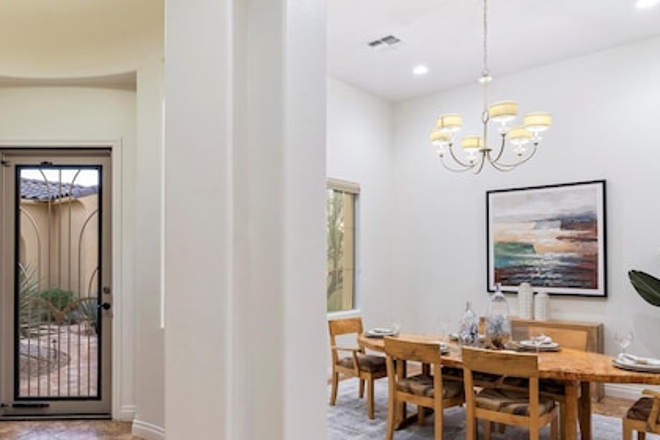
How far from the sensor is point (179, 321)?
2019mm

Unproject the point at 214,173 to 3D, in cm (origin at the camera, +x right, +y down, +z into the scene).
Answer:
(-49, -19, 202)

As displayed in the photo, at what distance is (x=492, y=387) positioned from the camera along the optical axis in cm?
352

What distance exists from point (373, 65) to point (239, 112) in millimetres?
3695

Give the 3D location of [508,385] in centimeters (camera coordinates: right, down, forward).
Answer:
(130, 123, 365)

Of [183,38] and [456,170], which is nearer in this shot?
[183,38]

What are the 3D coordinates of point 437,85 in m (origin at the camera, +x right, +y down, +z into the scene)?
(1.26, -1.59, 6.22)

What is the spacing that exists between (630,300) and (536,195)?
1392mm

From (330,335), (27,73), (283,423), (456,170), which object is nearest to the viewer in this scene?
(283,423)

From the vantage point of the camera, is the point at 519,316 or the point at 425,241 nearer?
the point at 519,316

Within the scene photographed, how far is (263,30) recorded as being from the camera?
218 centimetres

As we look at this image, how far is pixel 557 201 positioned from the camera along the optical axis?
551 centimetres

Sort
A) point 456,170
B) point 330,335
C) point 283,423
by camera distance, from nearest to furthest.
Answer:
point 283,423, point 330,335, point 456,170

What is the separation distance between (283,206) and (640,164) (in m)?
4.44

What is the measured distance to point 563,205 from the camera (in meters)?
5.46

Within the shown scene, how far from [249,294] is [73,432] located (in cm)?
247

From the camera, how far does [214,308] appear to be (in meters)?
1.97

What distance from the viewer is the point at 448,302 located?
6136mm

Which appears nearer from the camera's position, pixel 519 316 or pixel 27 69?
pixel 27 69

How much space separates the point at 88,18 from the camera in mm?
3720

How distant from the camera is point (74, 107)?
13.1 feet

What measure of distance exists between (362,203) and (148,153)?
3051 mm

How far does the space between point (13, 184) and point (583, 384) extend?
4.74 m
